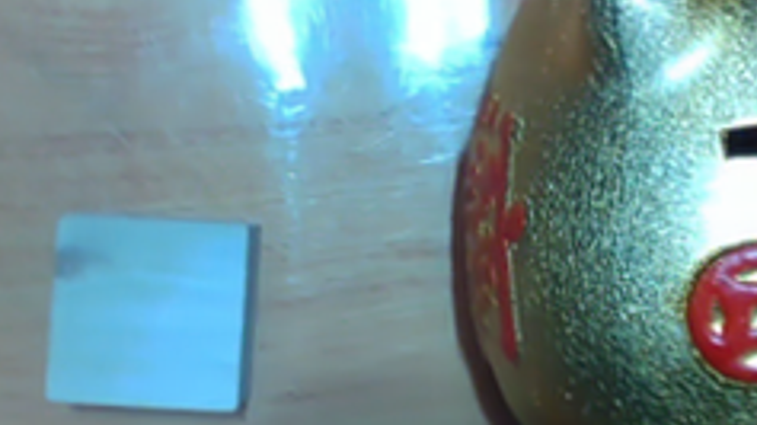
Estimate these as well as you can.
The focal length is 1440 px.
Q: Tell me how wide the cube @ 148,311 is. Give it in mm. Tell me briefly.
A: The cube @ 148,311 is approximately 52 millimeters in width.
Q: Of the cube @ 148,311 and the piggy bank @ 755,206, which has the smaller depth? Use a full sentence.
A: Comparing the cube @ 148,311 and the piggy bank @ 755,206, the smaller distance from the camera belongs to the piggy bank.
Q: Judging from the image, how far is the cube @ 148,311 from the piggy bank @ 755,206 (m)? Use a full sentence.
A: The estimated distance from the piggy bank @ 755,206 to the cube @ 148,311 is 0.156 meters.
